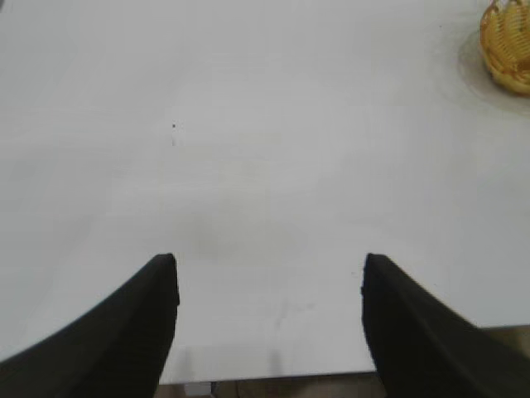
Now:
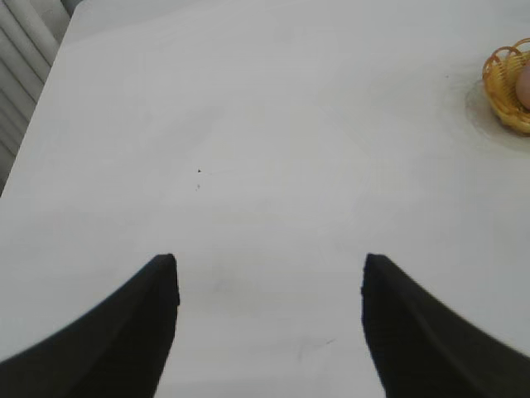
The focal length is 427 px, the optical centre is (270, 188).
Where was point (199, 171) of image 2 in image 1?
[173, 126]
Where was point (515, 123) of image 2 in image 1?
[508, 81]
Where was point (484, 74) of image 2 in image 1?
[482, 25]
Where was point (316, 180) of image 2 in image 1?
[298, 138]
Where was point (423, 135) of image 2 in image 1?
[412, 92]
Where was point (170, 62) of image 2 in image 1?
out of view
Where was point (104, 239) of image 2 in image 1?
[72, 198]
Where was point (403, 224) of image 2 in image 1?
[387, 188]
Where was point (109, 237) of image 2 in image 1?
[77, 196]
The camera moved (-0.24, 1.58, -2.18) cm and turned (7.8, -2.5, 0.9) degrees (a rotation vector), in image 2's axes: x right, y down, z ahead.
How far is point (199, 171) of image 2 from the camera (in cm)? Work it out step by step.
In image 1: (173, 126)
Lens distortion: small
With the camera's turn undone = (173, 126) rotated by (-7.8, 2.5, -0.9) degrees = (193, 186)
Parallax in y = 186 − 171 = 15 px
Pixels from centre = 186 − 188 = -2 px
Depth = (focal length × move down − pixels from centre × move ahead) ÷ parallax = (427 × 1.58 − (-2) × (-2.18)) ÷ 15 = (674.66 − 4.36) ÷ 15 = 670.3 ÷ 15 = 44.7 cm
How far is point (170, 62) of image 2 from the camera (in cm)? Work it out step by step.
In image 1: out of view, so can't triangulate
Estimated depth ≈ 54.6 cm
